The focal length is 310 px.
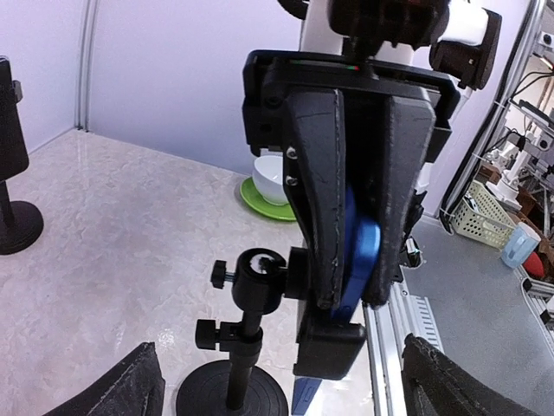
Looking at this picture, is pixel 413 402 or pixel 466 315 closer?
pixel 413 402

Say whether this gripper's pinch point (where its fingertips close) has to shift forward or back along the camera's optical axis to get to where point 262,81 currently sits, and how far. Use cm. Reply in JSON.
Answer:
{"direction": "forward", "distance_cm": 3.2}

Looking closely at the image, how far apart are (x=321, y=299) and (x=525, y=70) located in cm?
81.3

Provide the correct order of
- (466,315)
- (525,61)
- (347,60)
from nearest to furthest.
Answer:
1. (347,60)
2. (466,315)
3. (525,61)

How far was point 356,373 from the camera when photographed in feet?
1.094

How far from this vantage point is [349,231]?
3.94 inches

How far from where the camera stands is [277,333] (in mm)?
359

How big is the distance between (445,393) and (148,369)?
3.56 inches

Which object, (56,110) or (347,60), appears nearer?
(347,60)

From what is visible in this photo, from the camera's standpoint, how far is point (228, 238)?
18.97 inches

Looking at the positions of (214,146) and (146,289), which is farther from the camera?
(214,146)

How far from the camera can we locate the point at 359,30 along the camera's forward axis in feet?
0.273

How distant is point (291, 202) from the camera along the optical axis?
143 millimetres

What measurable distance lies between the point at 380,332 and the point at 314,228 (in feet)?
1.201

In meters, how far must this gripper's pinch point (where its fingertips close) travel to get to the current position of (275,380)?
0.252

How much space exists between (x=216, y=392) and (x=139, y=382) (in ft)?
0.752

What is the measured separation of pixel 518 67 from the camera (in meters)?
0.513

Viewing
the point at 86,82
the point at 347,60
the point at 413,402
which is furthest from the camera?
the point at 86,82

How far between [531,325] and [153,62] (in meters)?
1.055

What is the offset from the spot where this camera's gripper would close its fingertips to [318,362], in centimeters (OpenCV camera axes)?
(1.5, 1.1, 1.7)

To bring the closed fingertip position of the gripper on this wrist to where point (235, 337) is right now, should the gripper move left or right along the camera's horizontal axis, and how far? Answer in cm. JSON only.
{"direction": "left", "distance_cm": 2.8}

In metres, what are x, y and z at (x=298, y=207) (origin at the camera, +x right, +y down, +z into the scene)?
(0.009, 0.000, 0.137)

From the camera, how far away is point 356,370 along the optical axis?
337 millimetres

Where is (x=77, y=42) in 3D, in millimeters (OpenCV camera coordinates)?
(-489, -404, 558)

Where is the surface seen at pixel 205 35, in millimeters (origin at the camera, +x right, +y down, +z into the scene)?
(-159, -378, 586)

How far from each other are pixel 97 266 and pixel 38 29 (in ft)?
1.677

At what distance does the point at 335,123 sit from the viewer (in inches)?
4.09
